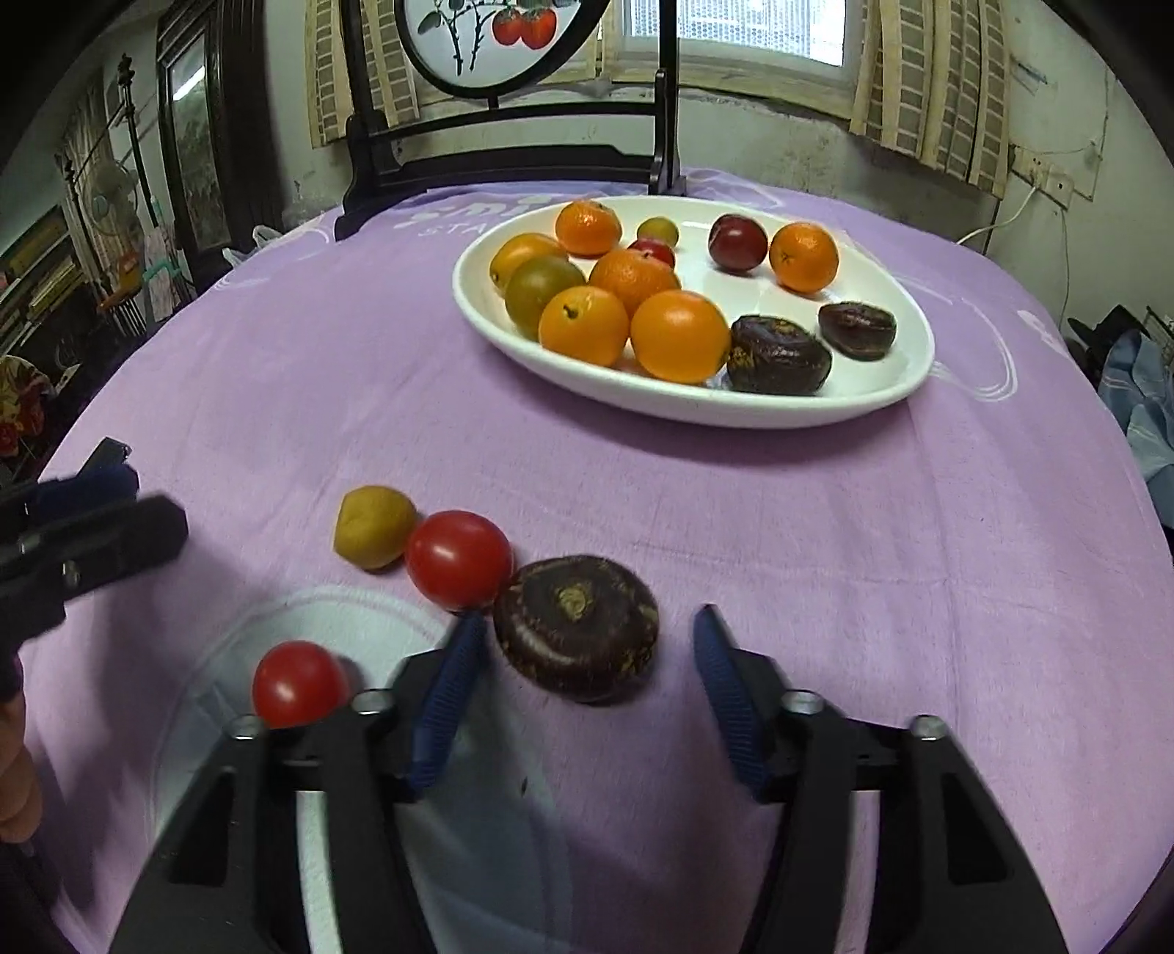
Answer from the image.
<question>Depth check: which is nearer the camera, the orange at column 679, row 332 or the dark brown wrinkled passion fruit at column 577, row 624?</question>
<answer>dark brown wrinkled passion fruit</answer>
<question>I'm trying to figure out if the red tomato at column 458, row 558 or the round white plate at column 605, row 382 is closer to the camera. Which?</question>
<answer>red tomato</answer>
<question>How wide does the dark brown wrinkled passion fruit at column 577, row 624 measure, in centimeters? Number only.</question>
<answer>4.1</answer>
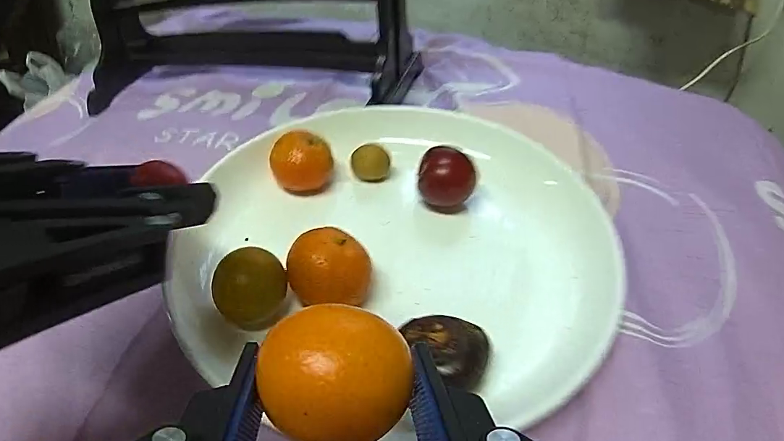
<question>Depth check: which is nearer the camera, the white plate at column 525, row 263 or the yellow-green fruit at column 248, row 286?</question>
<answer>yellow-green fruit</answer>
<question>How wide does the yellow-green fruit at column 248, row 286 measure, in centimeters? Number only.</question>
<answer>3.6</answer>
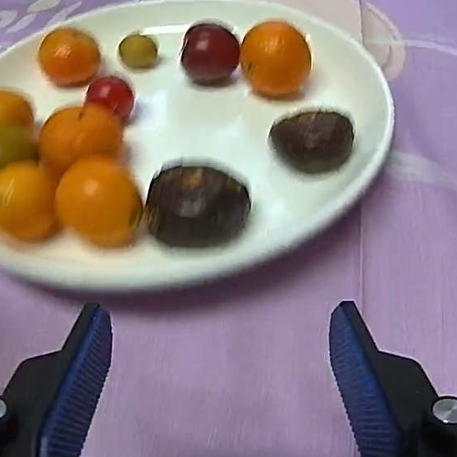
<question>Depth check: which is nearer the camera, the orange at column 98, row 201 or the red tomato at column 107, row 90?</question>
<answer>orange</answer>
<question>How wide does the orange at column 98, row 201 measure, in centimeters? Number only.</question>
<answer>3.9</answer>
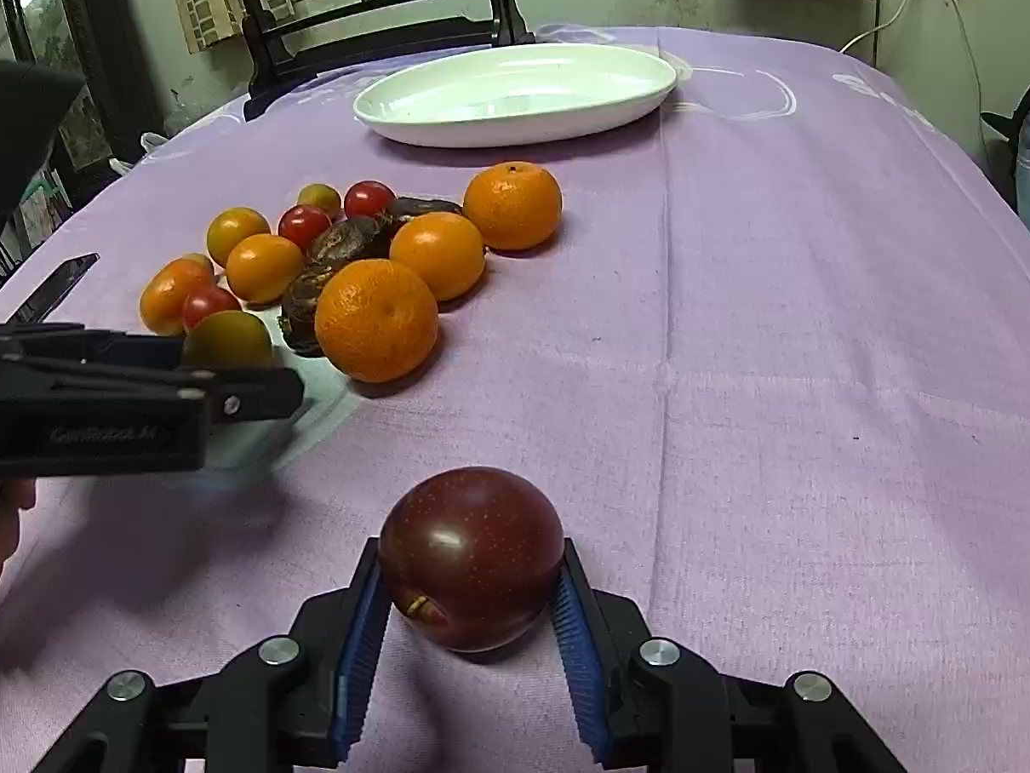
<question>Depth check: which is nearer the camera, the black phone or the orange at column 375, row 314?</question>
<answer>orange</answer>
